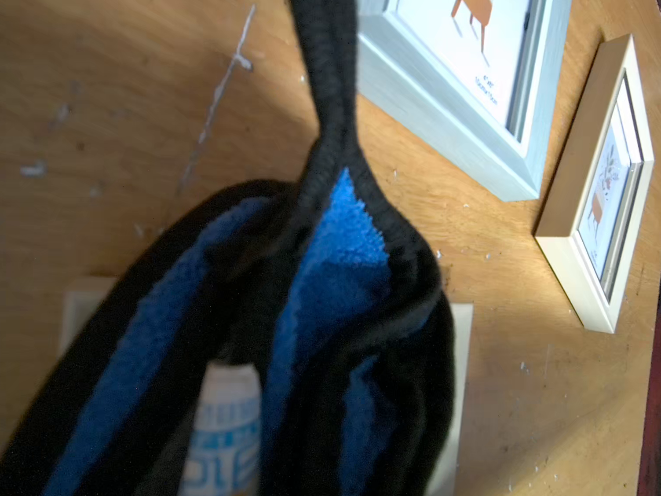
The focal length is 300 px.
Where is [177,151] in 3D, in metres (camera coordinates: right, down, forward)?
(-0.044, -0.026, 0.085)

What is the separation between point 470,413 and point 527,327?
8.0 centimetres

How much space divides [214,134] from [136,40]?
2.7cm

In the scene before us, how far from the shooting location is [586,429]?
12.05 inches

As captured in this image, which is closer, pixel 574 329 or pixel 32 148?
pixel 32 148

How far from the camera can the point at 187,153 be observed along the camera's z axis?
86mm

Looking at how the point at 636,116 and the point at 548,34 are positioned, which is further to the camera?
the point at 636,116

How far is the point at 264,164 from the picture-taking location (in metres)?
0.10

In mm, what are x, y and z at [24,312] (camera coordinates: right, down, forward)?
(-71, 14, 70)

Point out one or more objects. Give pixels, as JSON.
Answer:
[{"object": "bunched cloth", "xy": [341, 264]}]

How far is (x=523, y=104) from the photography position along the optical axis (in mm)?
163

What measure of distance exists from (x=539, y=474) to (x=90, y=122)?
353 mm

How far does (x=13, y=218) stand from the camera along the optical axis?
0.07 m

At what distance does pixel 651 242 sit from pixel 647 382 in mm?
222

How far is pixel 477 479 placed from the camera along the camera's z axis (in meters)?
0.19

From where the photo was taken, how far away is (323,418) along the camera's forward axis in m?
0.07

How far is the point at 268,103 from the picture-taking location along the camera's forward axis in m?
0.10

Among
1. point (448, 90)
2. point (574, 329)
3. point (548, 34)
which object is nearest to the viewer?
point (448, 90)
